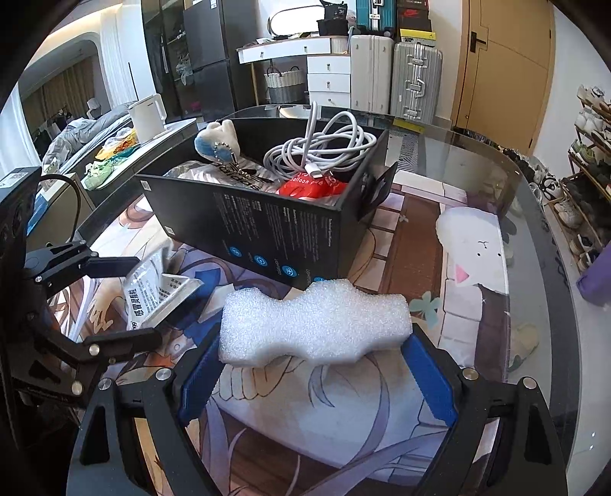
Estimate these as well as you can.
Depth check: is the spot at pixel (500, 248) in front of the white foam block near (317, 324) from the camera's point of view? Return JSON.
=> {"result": false}
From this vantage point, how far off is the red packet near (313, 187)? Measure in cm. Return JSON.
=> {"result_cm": 17.6}
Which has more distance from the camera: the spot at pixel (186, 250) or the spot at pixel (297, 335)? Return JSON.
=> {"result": "spot at pixel (186, 250)"}
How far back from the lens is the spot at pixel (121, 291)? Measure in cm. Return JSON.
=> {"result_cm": 17.5}
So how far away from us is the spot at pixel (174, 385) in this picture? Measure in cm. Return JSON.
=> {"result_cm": 6.1}
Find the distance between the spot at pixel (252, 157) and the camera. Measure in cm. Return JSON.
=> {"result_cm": 24.9}
